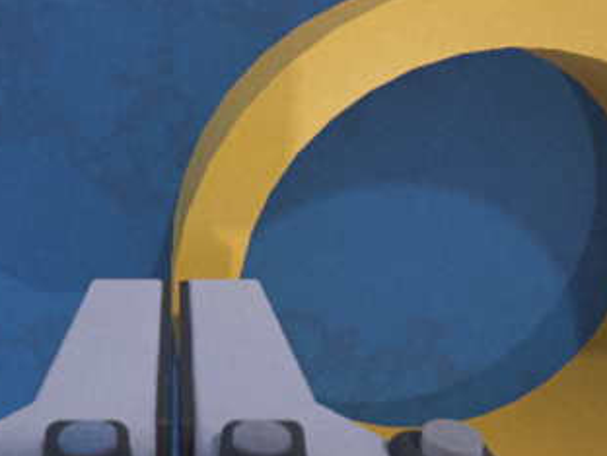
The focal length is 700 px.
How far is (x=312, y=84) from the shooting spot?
0.097m

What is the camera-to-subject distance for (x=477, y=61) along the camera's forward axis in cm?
12.6

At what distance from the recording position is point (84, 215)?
12.1 cm

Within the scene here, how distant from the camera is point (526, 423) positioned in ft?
0.468

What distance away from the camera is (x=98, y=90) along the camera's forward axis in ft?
0.377

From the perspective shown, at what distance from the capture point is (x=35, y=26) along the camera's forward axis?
110 mm
